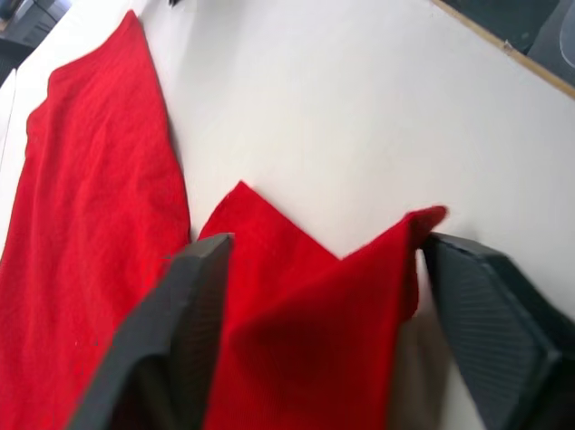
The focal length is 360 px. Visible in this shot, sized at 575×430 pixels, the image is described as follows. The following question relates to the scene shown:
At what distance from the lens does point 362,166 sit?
13.8cm

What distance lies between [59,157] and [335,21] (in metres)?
0.26

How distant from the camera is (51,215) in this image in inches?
10.52

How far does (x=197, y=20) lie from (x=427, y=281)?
0.899 feet

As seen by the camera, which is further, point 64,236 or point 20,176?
point 20,176

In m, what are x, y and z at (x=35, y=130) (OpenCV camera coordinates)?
(-0.267, -0.090, 0.374)

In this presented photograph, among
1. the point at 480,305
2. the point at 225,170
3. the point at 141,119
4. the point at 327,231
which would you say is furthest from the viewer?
the point at 141,119

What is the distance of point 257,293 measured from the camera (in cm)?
12.5

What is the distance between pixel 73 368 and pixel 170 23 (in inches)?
10.96

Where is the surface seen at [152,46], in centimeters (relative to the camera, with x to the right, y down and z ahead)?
(-11.9, -14.9, 31.2)

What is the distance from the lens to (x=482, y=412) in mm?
73

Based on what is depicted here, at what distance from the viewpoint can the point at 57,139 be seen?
32.5 cm

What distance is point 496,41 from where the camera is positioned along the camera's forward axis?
12.8 cm

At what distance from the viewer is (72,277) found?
214 millimetres

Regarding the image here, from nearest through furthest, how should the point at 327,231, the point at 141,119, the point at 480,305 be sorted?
the point at 480,305, the point at 327,231, the point at 141,119

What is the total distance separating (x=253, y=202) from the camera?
0.513ft

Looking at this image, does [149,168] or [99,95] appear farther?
[99,95]

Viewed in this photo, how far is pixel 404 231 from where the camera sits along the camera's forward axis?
93mm

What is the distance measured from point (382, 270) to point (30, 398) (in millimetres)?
210

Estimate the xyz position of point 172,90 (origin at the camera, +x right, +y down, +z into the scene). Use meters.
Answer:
(-0.083, -0.089, 0.256)

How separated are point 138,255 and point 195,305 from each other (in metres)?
0.13

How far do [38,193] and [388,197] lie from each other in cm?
28.9

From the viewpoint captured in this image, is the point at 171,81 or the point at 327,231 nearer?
the point at 327,231
